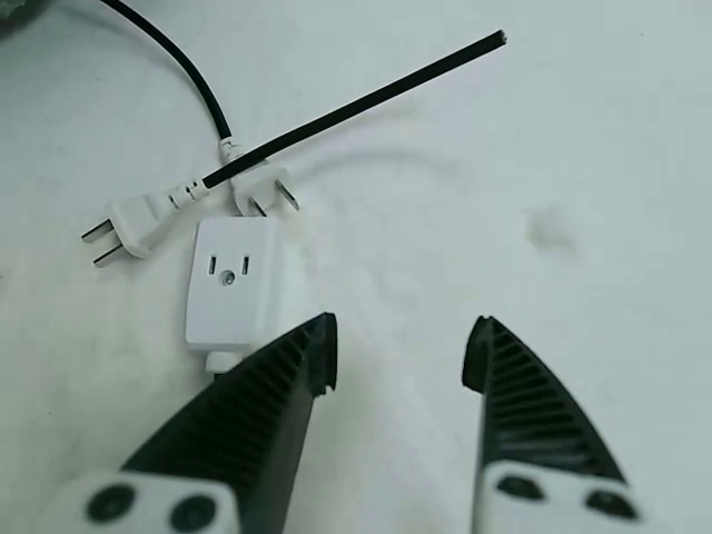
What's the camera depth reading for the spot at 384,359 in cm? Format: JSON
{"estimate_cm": 18.0}
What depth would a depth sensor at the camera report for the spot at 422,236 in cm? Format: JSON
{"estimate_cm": 19.6}
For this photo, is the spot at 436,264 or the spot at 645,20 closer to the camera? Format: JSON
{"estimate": "spot at 436,264"}
